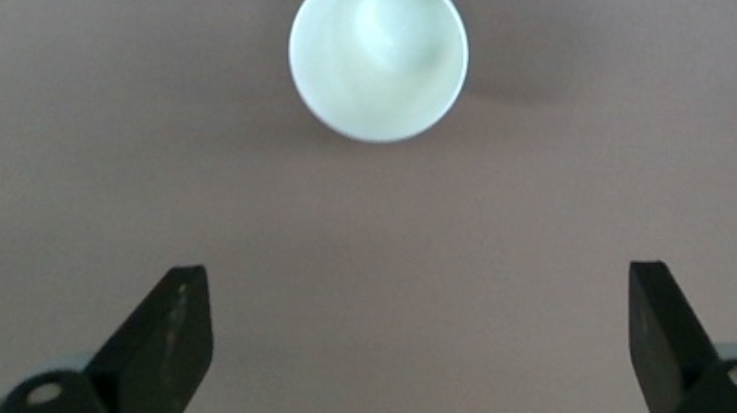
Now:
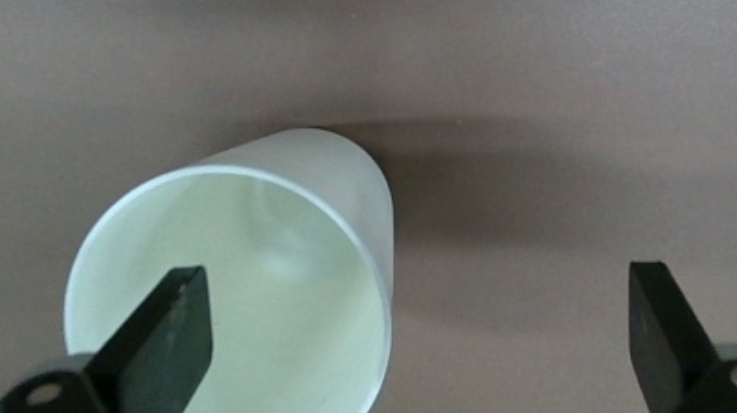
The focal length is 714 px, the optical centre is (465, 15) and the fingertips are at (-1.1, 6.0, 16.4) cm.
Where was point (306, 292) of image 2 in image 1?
[397, 75]
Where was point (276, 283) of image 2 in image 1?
[376, 73]
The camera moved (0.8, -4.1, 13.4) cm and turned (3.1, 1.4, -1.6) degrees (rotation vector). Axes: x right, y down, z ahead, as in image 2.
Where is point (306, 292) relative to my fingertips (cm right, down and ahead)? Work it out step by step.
In image 1: (397, 75)
Lens distortion: small
With the camera's turn undone = (397, 75) rotated by (-3.1, -1.4, 1.6) degrees = (377, 112)
Disparity in y = 112 − 292 = -180 px
Pixels from centre = 112 − 15 = 97 px
Depth = (focal length × move down − pixels from centre × move ahead) / disparity = (714 × (-4.1) − 97 × 13.4) / (-180) = (-2927.4 − 1299.8) / (-180) = -4227.2 / (-180) = 23.5 cm
Right of the camera = (x − centre x) × depth / focal length = (306 − 465) × 23.5 / 714 = -5.2 cm
Down from the camera = (y − centre y) × depth / focal length = (292 − 15) × 23.5 / 714 = 9.1 cm
From the fingertips = (right, down, depth) − fingertips = (-5.2, 9.1, 23.5) − (-1.1, 6.0, 16.4) = (-4.1, 3.1, 7.1) cm
Between the fingers? no
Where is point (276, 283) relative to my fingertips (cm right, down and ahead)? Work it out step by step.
In image 1: (376, 73)
Lens distortion: small
With the camera's turn undone = (376, 73) rotated by (-3.1, -1.4, 1.6) degrees = (356, 110)
Disparity in y = 110 − 283 = -173 px
Pixels from centre = 110 − 15 = 95 px
Depth = (focal length × move down − pixels from centre × move ahead) / disparity = (714 × (-4.1) − 95 × 13.4) / (-173) = (-2927.4 − 1273) / (-173) = -4200.4 / (-173) = 24.3 cm
Right of the camera = (x − centre x) × depth / focal length = (276 − 465) × 24.3 / 714 = -6.4 cm
Down from the camera = (y − centre y) × depth / focal length = (283 − 15) × 24.3 / 714 = 9.1 cm
From the fingertips = (right, down, depth) − fingertips = (-6.4, 9.1, 24.3) − (-1.1, 6.0, 16.4) = (-5.3, 3.1, 7.9) cm
Between the fingers? no
